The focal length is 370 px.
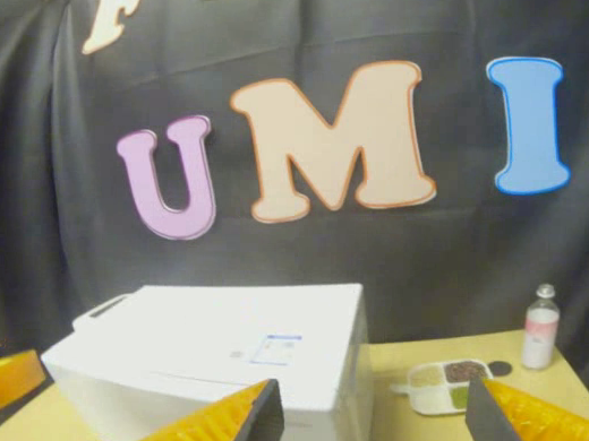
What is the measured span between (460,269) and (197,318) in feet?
1.614

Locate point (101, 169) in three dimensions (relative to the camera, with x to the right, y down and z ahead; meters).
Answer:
(-0.477, -0.143, 0.785)

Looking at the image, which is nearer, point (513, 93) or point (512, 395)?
point (512, 395)

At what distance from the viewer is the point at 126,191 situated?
0.788m

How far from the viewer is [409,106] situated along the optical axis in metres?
0.600

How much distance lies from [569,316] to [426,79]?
0.639 meters

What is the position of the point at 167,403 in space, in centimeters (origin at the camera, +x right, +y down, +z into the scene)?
(-14.4, 21.0, 31.7)

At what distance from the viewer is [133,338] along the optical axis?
1.399ft

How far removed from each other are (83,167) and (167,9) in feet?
1.563

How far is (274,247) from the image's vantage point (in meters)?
0.730

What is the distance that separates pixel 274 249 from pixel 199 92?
0.406m

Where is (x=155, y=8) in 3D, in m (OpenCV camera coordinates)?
(-0.371, -0.580, 0.693)

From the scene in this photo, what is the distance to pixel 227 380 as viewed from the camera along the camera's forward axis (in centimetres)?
32.2

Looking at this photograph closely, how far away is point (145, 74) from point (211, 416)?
0.833 m

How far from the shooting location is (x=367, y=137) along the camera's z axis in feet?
2.075

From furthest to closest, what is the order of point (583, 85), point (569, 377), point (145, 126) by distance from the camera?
point (145, 126)
point (583, 85)
point (569, 377)

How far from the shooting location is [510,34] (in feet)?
1.678

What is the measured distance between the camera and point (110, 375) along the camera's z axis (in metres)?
0.342

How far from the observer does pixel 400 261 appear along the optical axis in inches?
26.43

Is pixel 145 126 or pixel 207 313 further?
pixel 145 126

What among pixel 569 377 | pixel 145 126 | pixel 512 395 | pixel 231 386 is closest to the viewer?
pixel 512 395

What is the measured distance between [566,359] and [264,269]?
747 millimetres

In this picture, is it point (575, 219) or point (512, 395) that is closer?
point (512, 395)
